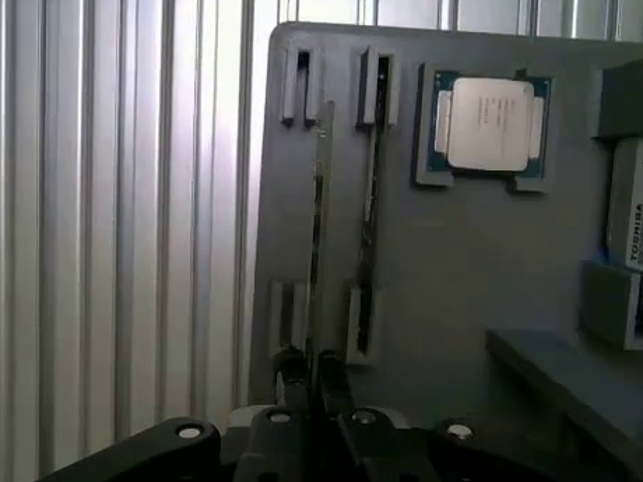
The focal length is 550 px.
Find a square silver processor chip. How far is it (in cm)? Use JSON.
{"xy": [487, 113], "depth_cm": 24.9}
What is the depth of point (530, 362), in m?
0.223
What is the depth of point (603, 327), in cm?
24.7
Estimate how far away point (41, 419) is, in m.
0.285
